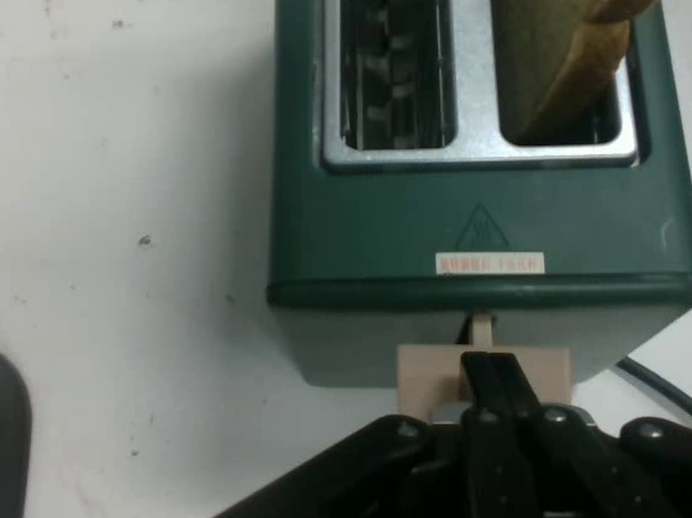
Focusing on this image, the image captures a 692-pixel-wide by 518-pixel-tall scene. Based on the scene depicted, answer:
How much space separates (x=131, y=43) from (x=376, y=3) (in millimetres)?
169

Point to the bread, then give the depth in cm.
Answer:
[563, 49], 22.1 cm

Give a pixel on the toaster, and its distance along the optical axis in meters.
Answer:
(477, 228), 0.214 meters

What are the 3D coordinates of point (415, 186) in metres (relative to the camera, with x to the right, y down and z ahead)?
(0.020, -0.021, 0.219)

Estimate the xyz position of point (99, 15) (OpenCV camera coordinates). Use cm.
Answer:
(-14.2, -14.0, 43.7)

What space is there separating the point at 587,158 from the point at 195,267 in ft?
0.75

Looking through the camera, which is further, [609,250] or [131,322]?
[131,322]

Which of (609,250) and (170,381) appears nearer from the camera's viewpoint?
(609,250)

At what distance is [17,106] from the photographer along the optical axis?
42.1 centimetres

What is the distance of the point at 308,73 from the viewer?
0.757ft

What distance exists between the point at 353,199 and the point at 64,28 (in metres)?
0.29

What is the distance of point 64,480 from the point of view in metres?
0.36

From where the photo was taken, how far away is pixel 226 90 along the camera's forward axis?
1.374 feet

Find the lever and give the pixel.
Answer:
(421, 376)

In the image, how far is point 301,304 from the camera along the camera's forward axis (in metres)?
0.22

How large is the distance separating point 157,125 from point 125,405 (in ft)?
0.50

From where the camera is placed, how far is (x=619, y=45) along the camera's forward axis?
0.698 feet

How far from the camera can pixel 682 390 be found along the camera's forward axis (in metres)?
0.36

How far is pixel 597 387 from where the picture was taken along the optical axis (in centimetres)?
36.1

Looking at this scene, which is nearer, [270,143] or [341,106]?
[341,106]
